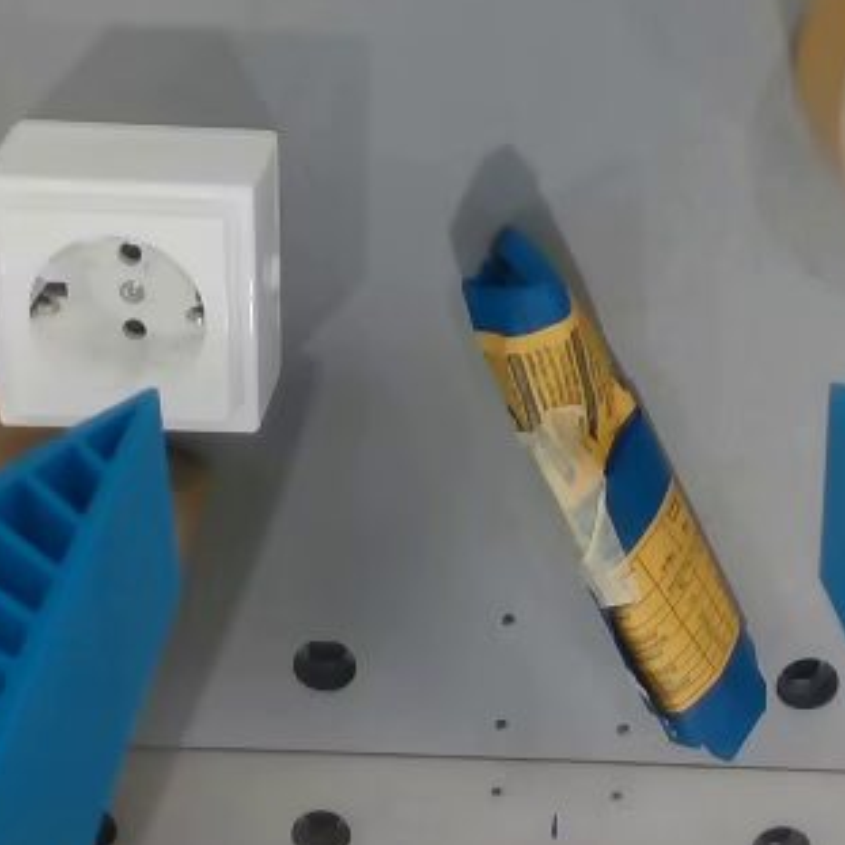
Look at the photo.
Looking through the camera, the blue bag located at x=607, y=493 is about 16.4 in away.
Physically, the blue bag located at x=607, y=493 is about 6.2 in in length.
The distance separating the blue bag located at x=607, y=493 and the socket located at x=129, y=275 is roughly 5.1 in.
